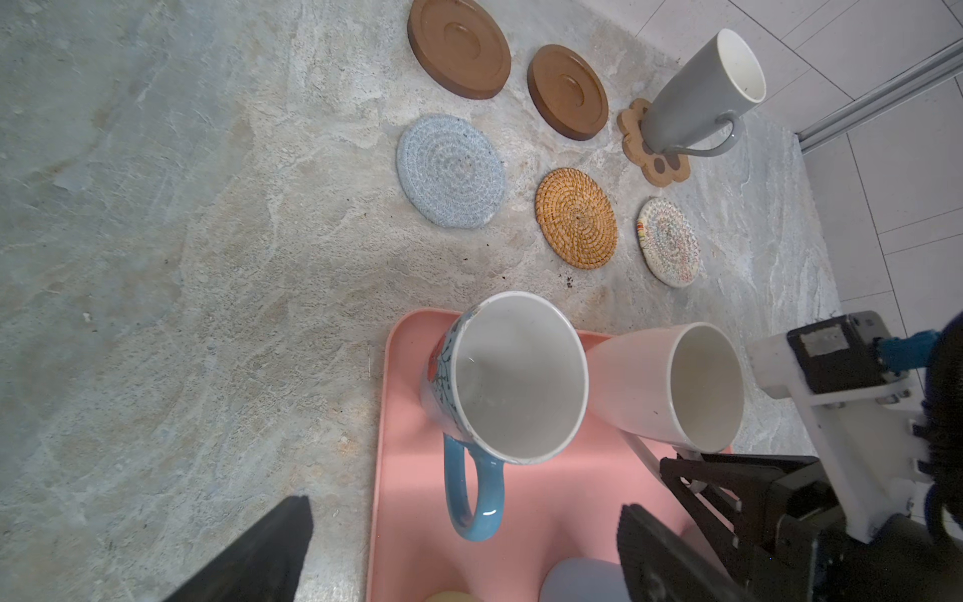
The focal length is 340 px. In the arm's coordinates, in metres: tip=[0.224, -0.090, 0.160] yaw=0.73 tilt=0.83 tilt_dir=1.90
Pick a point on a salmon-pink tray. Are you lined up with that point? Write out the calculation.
Salmon-pink tray: pixel (567, 496)
Going straight down, the gripper lands at: (369, 463)
Error right in the image ~ 0.166 m
Error up in the image ~ -0.032 m
Image right, in the arm's axes = (cos(yaw), sin(yaw)) = (cos(0.73), sin(0.73)) = (0.745, 0.667)
Image up, in the arm's axes = (-sin(yaw), cos(yaw)) = (-0.667, 0.745)
Move = error right * image right + error up * image up = 0.166 * (0.745, 0.667) + (-0.032) * (-0.667, 0.745) = (0.145, 0.087) m
Target = tip + move = (0.224, -0.090) + (0.145, 0.087) = (0.369, -0.003) m
Length of the move = sqrt(0.145**2 + 0.087**2) = 0.169 m
Lined up (within 0.02 m)? 0.169 >= 0.02, so no
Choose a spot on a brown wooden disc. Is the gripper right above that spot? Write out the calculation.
Brown wooden disc: pixel (456, 36)
Going straight down, the gripper lands at: (369, 463)
Error right in the image ~ 0.055 m
Error up in the image ~ 0.378 m
Image right, in the arm's axes = (cos(yaw), sin(yaw)) = (cos(0.73), sin(0.73)) = (0.745, 0.667)
Image up, in the arm's axes = (-sin(yaw), cos(yaw)) = (-0.667, 0.745)
Move = error right * image right + error up * image up = 0.055 * (0.745, 0.667) + 0.378 * (-0.667, 0.745) = (-0.211, 0.318) m
Target = tip + move = (0.224, -0.090) + (-0.211, 0.318) = (0.013, 0.228) m
Length of the move = sqrt((-0.211)**2 + 0.318**2) = 0.382 m
Lined up (within 0.02 m)? 0.382 >= 0.02, so no
